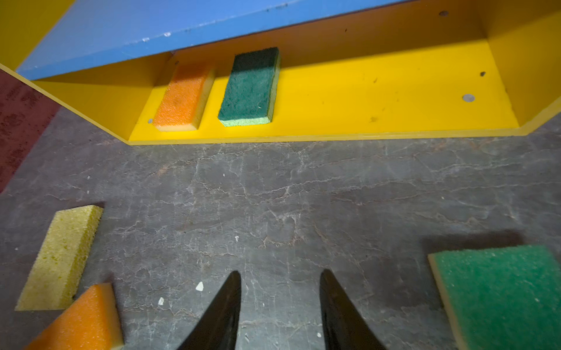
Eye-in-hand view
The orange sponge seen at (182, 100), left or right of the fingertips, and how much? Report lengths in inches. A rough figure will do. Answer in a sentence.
Relative to the jaws, the side-to-side position of the orange sponge seen at (182, 100) is 5 inches left.
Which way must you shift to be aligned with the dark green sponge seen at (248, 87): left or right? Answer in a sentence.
The dark green sponge seen at (248, 87) is positioned to the gripper's left.
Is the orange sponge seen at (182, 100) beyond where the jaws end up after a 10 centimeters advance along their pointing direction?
Yes
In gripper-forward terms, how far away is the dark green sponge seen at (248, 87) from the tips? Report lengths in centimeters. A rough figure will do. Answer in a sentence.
Moving straight along its axis, the tool tip reaches the level of the dark green sponge seen at (248, 87) after 22 centimeters.
